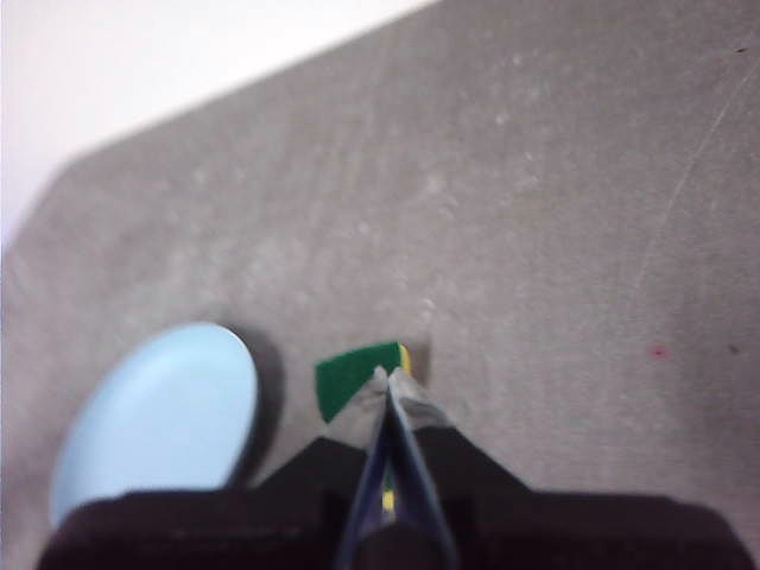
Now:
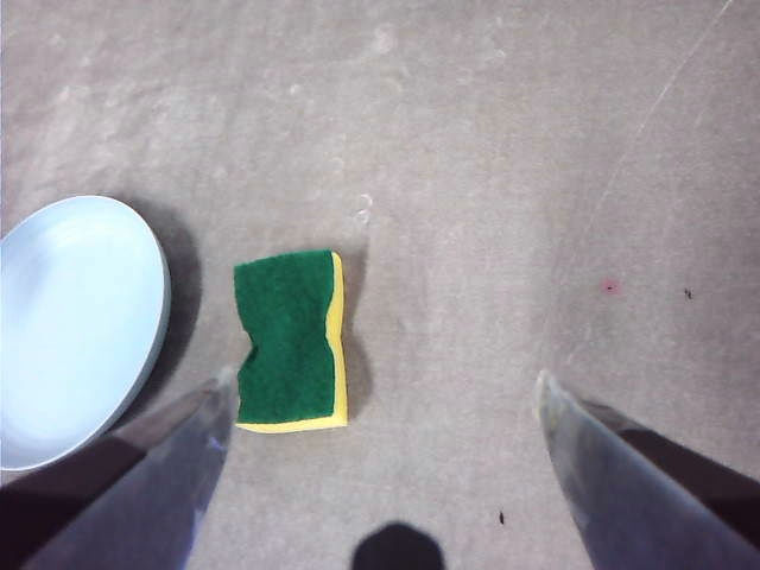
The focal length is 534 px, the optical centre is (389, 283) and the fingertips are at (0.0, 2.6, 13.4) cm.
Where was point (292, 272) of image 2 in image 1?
[365, 363]
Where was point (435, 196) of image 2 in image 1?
[487, 293]
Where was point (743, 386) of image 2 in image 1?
out of view
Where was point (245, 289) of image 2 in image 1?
[324, 382]
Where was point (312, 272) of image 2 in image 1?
[382, 360]
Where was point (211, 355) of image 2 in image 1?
[293, 451]
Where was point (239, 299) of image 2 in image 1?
[318, 393]
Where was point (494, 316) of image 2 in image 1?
[552, 390]
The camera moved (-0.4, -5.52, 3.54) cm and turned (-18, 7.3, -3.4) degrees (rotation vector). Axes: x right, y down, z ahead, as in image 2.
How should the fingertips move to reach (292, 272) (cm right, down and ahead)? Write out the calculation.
In image 1: (365, 363)
Lens distortion: small
Without the rotation = (365, 363) rotated by (18, -7.3, 3.4) degrees = (296, 190)
Disparity in y = 190 - 272 = -82 px
Pixels from centre = 190 - 283 = -93 px
Depth = (focal length * move down - pixels from centre * move ahead) / disparity = (534 * (-5.52) - (-93) * 3.54) / (-82) = (-2947.68 - (-329.22)) / (-82) = -2618.46 / (-82) = 31.9 cm
Right of the camera = (x - centre x) * depth / focal length = (292 - 389) * 31.9 / 534 = -5.8 cm
Down from the camera = (y - centre y) * depth / focal length = (272 - 283) * 31.9 / 534 = -0.7 cm
Offset = (right, down, depth) - fingertips = (-5.8, -0.7, 31.9) - (0.0, 2.6, 13.4) = (-5.8, -3.3, 18.5) cm
Would the fingertips close on that exact spot? no
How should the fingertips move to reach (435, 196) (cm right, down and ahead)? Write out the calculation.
In image 1: (487, 293)
Lens distortion: small
Without the rotation = (487, 293) rotated by (18, -7.3, 3.4) degrees = (424, 126)
Disparity in y = 126 - 196 = -70 px
Pixels from centre = 126 - 283 = -157 px
Depth = (focal length * move down - pixels from centre * move ahead) / disparity = (534 * (-5.52) - (-157) * 3.54) / (-70) = (-2947.68 - (-555.78)) / (-70) = -2391.9 / (-70) = 34.2 cm
Right of the camera = (x - centre x) * depth / focal length = (435 - 389) * 34.2 / 534 = 2.9 cm
Down from the camera = (y - centre y) * depth / focal length = (196 - 283) * 34.2 / 534 = -5.6 cm
Offset = (right, down, depth) - fingertips = (2.9, -5.6, 34.2) - (0.0, 2.6, 13.4) = (2.9, -8.2, 20.8) cm
Would the fingertips close on that exact spot? no
